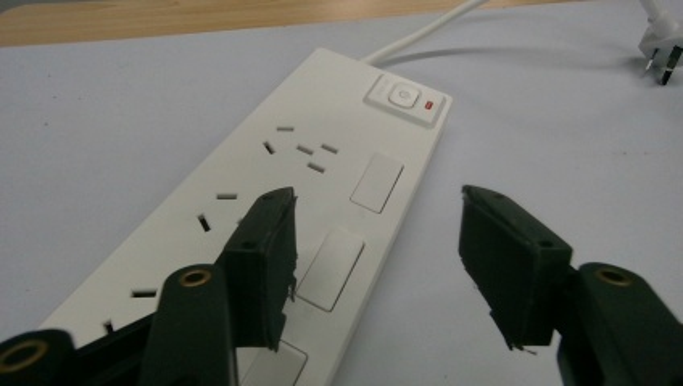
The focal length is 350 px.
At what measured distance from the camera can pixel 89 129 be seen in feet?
0.60

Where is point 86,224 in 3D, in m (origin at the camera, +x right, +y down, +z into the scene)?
(-0.112, 0.014, 0.152)

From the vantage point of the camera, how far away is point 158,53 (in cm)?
22.5

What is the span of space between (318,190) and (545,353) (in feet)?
0.37

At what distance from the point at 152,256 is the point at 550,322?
12.0 centimetres

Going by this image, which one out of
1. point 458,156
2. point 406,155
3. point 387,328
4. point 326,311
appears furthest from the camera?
point 458,156

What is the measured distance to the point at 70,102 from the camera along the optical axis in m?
0.19

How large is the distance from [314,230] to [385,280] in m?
0.04

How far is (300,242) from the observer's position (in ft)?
0.43

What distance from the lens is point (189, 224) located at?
130 mm

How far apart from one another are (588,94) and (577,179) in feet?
0.30

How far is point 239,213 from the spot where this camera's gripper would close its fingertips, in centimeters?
5.3

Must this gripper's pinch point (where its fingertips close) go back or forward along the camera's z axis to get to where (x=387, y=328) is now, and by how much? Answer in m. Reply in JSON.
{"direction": "forward", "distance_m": 0.026}

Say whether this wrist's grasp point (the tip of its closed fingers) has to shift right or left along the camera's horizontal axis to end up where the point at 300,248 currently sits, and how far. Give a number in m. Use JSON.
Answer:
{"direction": "left", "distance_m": 0.025}

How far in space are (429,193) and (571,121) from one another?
12.5 centimetres

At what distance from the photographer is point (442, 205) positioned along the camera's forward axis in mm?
178

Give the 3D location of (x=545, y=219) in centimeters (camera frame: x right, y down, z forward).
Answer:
(10.5, 1.4, 18.0)

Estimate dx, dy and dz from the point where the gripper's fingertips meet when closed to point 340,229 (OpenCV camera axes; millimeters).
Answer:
(-10, 6, 21)

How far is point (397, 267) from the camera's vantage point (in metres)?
0.16

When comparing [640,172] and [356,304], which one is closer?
[356,304]

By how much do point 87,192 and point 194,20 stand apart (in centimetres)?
19.1

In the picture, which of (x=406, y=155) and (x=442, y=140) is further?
(x=442, y=140)

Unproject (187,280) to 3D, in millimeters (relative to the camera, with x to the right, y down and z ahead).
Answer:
(-30, 17, 67)

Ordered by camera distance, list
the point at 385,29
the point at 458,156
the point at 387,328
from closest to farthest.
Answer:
the point at 387,328 → the point at 458,156 → the point at 385,29

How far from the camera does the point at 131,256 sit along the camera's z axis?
4.73 inches

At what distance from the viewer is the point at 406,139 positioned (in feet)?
0.55

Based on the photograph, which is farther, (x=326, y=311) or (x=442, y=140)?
(x=442, y=140)
